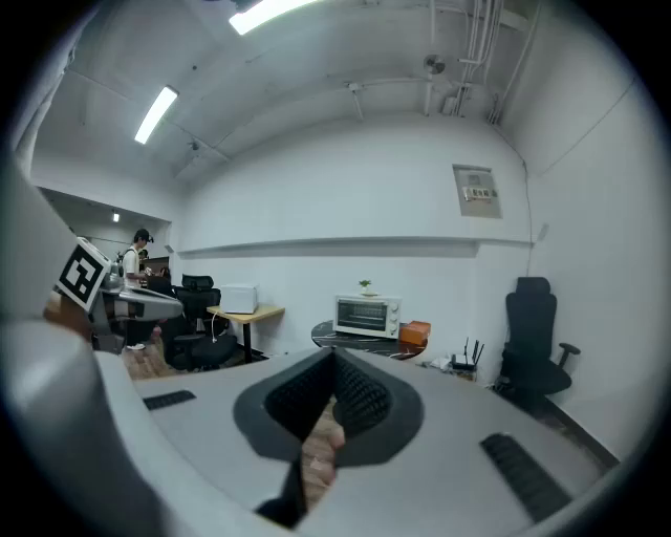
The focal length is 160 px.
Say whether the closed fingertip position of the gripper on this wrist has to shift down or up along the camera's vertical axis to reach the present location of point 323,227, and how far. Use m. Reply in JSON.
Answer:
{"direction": "up", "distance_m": 0.461}

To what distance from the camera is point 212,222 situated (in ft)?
6.84

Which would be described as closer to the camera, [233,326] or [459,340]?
[459,340]

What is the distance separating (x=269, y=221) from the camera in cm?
170.8

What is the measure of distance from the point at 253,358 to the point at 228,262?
140.7cm

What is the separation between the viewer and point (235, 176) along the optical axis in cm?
203.2

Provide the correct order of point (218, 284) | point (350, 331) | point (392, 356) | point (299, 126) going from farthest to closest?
point (218, 284) > point (299, 126) > point (350, 331) > point (392, 356)

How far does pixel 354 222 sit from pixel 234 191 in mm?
1947

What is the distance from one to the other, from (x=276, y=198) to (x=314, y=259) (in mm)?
873

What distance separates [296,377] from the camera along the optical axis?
0.227 feet

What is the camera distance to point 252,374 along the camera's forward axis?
65 mm

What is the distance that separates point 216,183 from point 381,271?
10.091 ft

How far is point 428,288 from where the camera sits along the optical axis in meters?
1.33

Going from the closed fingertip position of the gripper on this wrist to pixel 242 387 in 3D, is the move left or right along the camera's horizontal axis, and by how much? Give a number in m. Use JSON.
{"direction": "left", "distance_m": 0.034}

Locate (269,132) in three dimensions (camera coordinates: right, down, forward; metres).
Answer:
(-0.989, -2.001, 1.786)

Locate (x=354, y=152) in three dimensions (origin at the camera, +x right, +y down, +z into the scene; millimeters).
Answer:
(189, -1260, 1479)

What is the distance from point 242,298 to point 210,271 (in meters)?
1.59

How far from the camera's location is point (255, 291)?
54.19 inches

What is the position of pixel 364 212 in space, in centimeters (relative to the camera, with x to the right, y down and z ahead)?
(24.9, -52.2, 139.9)

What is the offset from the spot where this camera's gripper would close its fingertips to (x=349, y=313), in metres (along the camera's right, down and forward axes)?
(0.086, 0.231, 0.885)

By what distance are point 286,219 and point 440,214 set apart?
60.09 inches

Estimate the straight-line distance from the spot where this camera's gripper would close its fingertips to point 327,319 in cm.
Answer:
154.9

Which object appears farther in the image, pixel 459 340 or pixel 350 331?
pixel 459 340

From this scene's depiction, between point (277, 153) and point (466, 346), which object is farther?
point (277, 153)

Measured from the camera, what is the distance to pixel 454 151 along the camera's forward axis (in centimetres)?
118.1

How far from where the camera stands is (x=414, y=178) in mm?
1287

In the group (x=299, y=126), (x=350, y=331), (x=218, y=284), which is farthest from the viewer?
(x=218, y=284)
